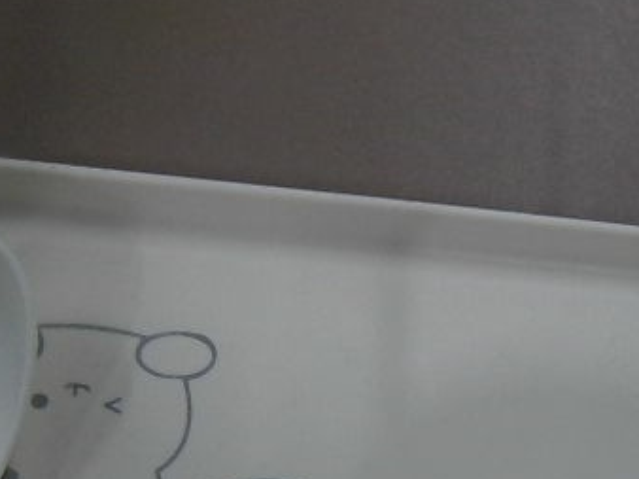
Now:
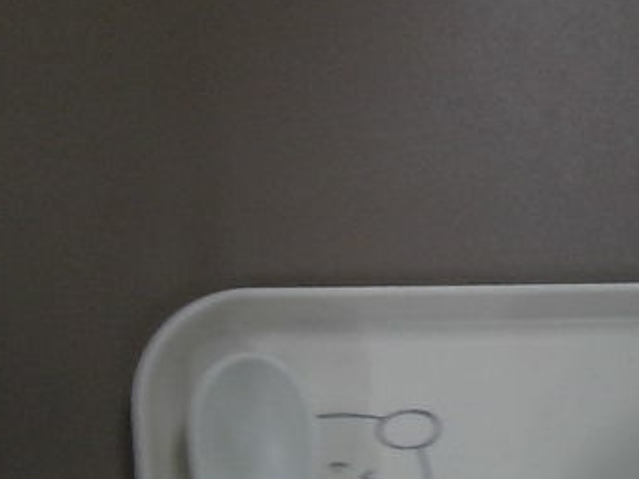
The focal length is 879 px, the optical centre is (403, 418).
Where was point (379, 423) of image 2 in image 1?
[140, 342]
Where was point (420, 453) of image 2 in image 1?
[185, 385]
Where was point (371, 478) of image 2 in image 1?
[117, 407]
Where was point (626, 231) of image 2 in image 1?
[488, 159]
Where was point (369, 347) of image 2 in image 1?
[142, 251]
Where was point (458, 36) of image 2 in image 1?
out of view
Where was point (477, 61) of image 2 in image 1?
out of view
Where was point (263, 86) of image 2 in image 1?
out of view
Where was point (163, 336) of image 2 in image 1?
out of view
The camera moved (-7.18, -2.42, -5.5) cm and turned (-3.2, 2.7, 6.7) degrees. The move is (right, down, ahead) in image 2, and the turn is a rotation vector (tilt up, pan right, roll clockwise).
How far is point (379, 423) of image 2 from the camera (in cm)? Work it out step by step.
In image 1: (140, 342)
Lens distortion: small
Corrected for the turn = (140, 342) rotated by (3.2, -2.7, -6.7) degrees = (83, 325)
Disparity in x = 83 − 379 = -296 px
Pixels from centre = 83 − 403 = -320 px
Depth = (focal length × move right − pixels from centre × move ahead) / disparity = (879 × (-7.18) − (-320) × (-5.5)) / (-296) = (-6311.22 − 1760) / (-296) = -8071.22 / (-296) = 27.3 cm
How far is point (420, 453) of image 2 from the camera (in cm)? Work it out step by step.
In image 1: (185, 385)
Lens distortion: small
Corrected for the turn = (185, 385) rotated by (3.2, -2.7, -6.7) degrees = (135, 364)
Disparity in x = 135 − 420 = -285 px
Pixels from centre = 135 − 403 = -268 px
Depth = (focal length × move right − pixels from centre × move ahead) / disparity = (879 × (-7.18) − (-268) × (-5.5)) / (-285) = (-6311.22 − 1474) / (-285) = -7785.22 / (-285) = 27.3 cm
